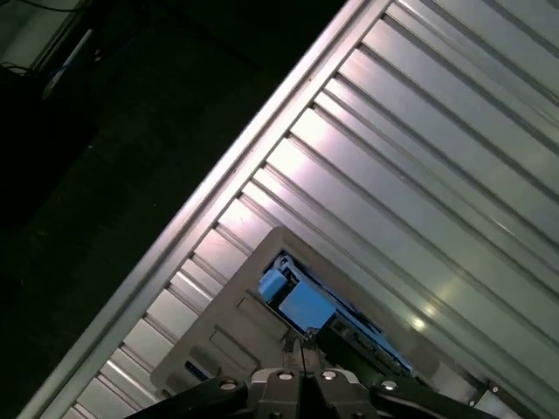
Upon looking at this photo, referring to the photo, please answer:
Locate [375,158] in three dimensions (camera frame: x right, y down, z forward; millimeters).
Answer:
(98, -56, 354)

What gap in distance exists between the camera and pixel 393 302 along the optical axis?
35.0cm

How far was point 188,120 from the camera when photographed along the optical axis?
3.791 feet

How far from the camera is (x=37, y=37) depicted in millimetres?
1058

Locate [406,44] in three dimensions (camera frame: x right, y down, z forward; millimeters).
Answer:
(131, -174, 353)

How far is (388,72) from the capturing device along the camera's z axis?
35.4cm

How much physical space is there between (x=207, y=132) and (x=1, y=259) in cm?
82.1

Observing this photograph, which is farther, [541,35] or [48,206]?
[48,206]

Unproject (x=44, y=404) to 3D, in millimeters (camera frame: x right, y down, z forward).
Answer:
(-243, 198, 354)

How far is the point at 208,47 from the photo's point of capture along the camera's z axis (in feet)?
3.806

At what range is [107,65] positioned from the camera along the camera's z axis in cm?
116.9

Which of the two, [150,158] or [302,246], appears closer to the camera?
[302,246]

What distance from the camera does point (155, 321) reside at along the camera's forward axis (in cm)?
35.6

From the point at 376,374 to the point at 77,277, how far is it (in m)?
1.217

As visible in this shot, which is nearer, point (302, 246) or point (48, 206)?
point (302, 246)

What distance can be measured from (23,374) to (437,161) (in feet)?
4.707

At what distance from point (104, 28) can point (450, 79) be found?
1199 millimetres

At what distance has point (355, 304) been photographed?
34.4cm

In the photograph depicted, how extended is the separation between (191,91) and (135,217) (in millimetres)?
465

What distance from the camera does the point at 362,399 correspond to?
99 millimetres

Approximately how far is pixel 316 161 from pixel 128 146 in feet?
3.247
